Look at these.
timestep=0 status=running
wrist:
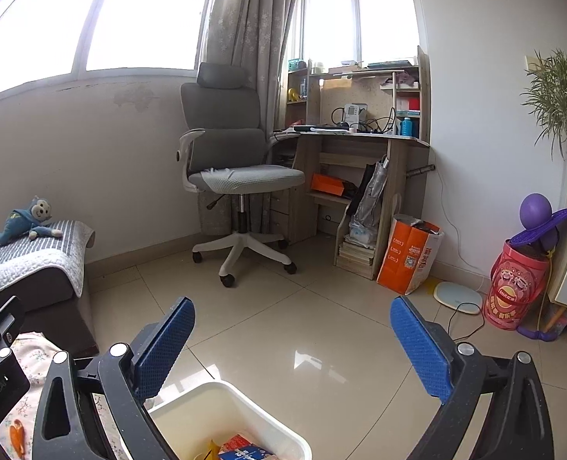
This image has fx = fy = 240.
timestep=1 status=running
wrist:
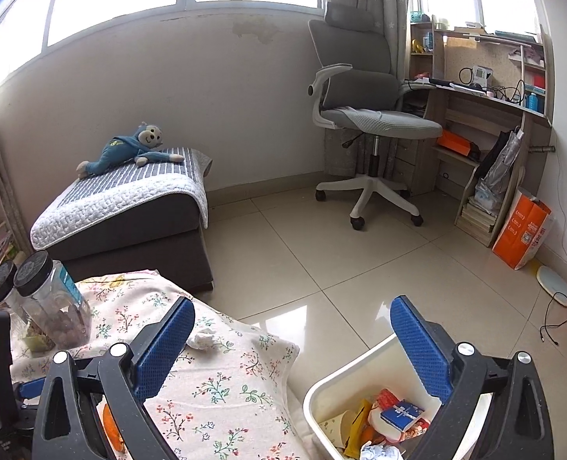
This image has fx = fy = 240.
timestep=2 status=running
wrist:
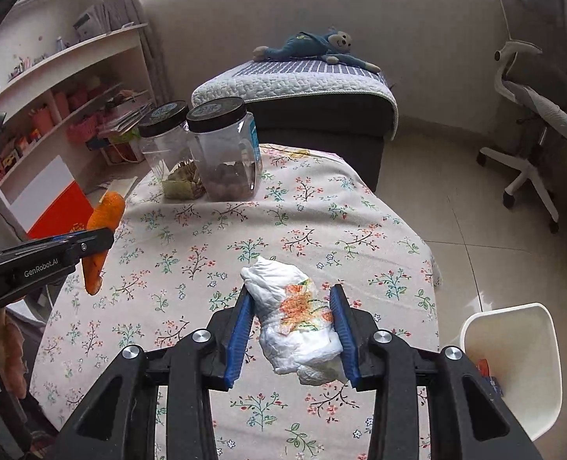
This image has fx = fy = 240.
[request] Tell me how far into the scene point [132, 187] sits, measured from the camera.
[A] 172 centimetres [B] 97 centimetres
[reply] B
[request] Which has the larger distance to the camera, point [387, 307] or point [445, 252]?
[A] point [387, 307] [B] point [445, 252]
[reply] B
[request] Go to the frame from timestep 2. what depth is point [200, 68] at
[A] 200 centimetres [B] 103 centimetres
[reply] B
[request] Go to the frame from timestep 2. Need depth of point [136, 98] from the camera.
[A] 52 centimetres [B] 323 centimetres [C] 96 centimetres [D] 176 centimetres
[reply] C
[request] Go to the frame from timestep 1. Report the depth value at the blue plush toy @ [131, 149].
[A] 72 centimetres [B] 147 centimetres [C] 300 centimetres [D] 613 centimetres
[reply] A
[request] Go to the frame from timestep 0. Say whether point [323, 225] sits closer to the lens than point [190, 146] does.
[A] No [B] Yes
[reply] A
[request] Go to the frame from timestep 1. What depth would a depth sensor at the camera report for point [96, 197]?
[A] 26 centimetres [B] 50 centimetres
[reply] B
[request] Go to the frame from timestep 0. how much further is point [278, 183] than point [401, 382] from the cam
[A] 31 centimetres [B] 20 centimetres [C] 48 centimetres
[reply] C
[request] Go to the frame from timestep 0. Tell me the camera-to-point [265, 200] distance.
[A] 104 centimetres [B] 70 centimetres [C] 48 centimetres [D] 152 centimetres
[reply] D
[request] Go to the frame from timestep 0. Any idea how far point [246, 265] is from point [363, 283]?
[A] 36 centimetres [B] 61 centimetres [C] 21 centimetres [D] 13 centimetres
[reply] B
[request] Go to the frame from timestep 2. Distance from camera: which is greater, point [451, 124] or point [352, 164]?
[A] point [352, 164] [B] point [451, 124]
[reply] B
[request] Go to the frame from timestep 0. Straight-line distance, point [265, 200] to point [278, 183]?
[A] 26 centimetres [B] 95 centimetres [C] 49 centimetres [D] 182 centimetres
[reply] C
